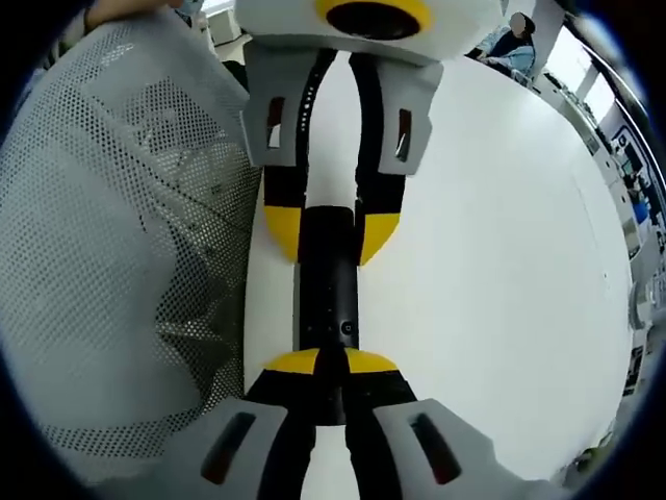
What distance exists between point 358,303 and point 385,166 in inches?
3.58

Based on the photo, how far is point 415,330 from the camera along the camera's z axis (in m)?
0.140

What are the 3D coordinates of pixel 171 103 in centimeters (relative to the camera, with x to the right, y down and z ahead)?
(-12.3, -11.3, 10.5)

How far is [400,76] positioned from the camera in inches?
2.70

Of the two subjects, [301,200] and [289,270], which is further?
[289,270]

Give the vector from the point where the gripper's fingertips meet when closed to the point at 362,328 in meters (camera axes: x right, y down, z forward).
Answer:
(0.010, -0.002, 0.013)

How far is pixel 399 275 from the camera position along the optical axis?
0.153 metres

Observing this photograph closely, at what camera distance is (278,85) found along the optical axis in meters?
0.072

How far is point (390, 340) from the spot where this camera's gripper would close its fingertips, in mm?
32

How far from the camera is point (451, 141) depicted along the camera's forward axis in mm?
205

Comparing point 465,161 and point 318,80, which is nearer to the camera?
point 318,80

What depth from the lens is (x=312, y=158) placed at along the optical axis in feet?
0.612

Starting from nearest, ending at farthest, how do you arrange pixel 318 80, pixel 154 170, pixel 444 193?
pixel 318 80 < pixel 154 170 < pixel 444 193

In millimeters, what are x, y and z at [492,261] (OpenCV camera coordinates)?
(145, 11, 157)

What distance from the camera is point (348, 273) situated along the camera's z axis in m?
0.149

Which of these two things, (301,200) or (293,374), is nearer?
(293,374)

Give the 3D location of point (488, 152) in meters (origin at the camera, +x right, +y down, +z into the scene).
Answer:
(0.200, -0.124, 0.204)

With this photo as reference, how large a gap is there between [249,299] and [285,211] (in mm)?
70

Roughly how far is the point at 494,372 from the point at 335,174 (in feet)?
0.733

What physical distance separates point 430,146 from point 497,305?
0.172 metres

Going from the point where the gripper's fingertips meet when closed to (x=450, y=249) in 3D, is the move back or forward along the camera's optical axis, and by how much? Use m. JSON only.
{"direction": "forward", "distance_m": 0.032}

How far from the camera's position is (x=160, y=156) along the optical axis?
0.111 meters

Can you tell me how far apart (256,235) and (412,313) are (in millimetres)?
129

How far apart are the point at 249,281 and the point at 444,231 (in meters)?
0.160

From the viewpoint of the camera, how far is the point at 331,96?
0.225 metres

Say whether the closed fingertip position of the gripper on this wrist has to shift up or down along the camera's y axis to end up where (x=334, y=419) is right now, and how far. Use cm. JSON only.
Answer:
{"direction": "down", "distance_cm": 5.6}

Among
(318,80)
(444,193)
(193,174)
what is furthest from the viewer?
(444,193)
